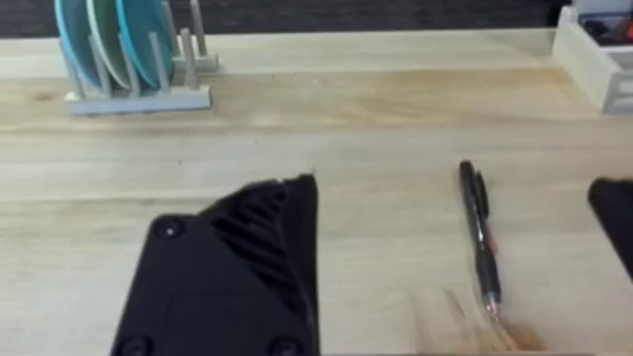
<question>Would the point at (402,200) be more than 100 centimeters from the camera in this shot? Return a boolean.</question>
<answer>False</answer>
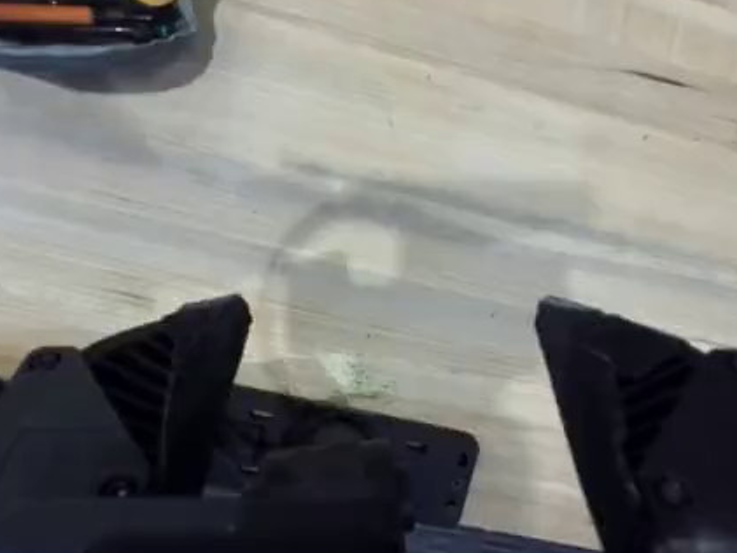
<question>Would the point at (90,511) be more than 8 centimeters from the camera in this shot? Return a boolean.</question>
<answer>True</answer>
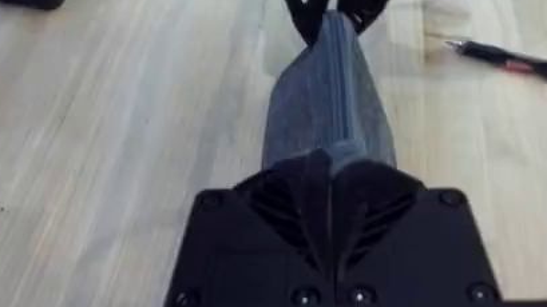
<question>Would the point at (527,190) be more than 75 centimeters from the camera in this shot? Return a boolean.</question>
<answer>False</answer>
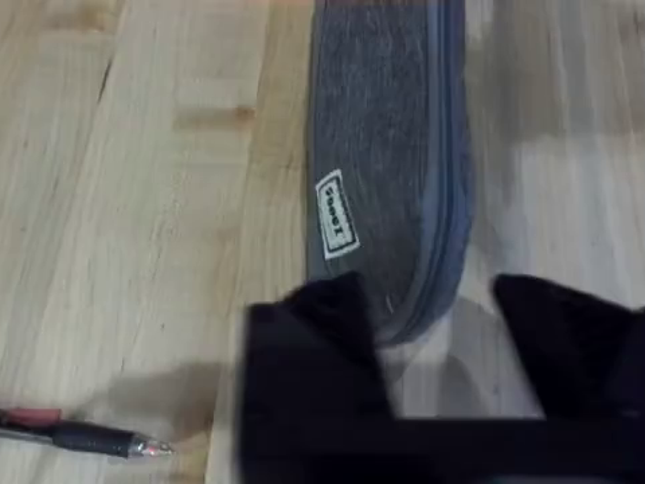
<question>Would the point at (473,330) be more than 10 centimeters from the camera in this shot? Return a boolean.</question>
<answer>True</answer>
